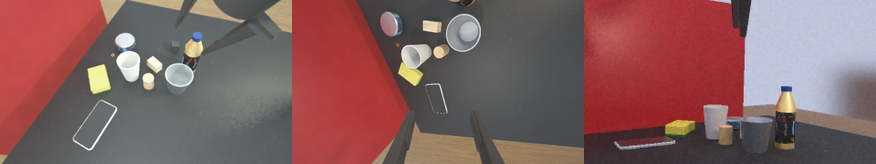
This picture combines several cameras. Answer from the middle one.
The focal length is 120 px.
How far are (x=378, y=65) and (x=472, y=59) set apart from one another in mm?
610

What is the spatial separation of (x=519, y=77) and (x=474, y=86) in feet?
0.463

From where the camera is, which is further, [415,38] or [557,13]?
[415,38]

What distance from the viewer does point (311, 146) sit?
45.3 cm

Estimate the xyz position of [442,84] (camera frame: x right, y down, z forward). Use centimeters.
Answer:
(1.8, 0.9, 49.1)

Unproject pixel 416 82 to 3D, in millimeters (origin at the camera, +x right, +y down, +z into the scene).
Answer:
(-92, 3, 504)

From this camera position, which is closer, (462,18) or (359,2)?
(462,18)

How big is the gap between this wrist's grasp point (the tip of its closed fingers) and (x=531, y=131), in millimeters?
462

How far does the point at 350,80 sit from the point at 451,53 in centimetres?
54.4

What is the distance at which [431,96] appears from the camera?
53.6 centimetres

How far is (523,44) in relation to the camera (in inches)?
12.68

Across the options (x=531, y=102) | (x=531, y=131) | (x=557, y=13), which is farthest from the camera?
(x=531, y=131)

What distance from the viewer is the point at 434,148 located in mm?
1931

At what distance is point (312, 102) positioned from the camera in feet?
1.554

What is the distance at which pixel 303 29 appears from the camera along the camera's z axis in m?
0.483

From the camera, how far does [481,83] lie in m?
0.419

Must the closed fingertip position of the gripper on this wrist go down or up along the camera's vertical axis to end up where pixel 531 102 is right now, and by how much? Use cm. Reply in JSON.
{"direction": "down", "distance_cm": 3.1}

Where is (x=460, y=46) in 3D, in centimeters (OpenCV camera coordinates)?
(6.7, -10.1, 33.7)

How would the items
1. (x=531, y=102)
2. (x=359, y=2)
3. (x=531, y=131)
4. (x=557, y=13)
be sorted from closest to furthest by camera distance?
1. (x=557, y=13)
2. (x=531, y=102)
3. (x=531, y=131)
4. (x=359, y=2)

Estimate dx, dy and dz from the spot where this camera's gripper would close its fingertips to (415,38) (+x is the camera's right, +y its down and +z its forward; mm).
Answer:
(-91, -205, 324)

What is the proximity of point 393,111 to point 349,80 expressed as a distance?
0.321 m

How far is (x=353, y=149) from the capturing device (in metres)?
0.567

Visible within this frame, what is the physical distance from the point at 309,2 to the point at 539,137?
3.553 ft

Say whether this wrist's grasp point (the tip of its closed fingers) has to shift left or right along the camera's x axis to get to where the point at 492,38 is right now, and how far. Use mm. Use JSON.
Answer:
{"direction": "right", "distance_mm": 159}

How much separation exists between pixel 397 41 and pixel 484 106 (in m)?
0.443

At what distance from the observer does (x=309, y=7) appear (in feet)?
1.666

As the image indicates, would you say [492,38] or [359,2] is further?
[359,2]
